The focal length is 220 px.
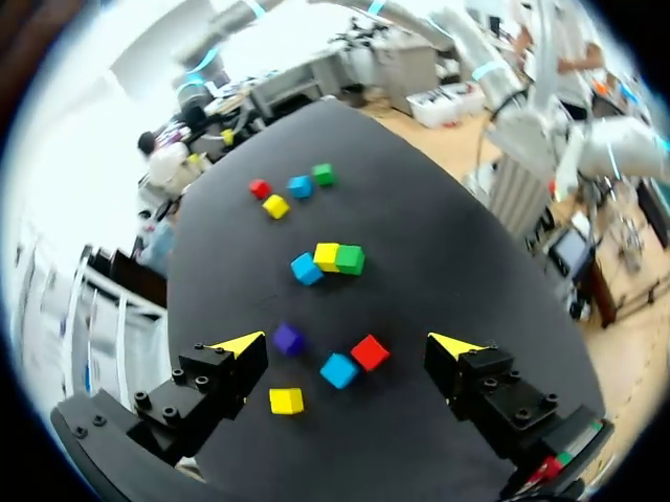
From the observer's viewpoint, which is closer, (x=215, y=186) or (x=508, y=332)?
(x=508, y=332)

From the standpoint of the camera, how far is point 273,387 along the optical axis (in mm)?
257

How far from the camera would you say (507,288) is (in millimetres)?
228

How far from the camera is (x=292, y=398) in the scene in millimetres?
223

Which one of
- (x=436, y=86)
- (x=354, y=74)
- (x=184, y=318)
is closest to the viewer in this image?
(x=184, y=318)

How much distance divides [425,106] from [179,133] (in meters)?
2.595

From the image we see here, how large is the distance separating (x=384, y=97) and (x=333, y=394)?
286.2 centimetres

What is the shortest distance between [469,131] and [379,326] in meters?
1.958

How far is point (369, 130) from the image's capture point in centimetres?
47.8

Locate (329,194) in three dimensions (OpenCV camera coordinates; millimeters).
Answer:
(-30, -116, 401)

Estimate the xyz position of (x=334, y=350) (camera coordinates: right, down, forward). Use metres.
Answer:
(-0.014, 0.121, 0.262)

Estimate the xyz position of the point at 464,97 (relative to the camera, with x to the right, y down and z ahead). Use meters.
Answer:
(1.089, -1.449, 1.410)

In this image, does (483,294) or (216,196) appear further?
(216,196)

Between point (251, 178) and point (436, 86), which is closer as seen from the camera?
point (251, 178)

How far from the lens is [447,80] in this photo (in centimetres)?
151.4

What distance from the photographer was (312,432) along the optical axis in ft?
0.700

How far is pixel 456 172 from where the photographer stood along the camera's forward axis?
1.276 meters

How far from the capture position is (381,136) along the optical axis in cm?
45.0

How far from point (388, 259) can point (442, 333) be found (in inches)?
4.85

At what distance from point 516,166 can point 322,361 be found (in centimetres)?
63.2

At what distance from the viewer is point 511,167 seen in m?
0.442

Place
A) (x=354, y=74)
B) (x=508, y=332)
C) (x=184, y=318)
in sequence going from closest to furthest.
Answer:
(x=508, y=332)
(x=184, y=318)
(x=354, y=74)

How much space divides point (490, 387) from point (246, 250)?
42.5 cm
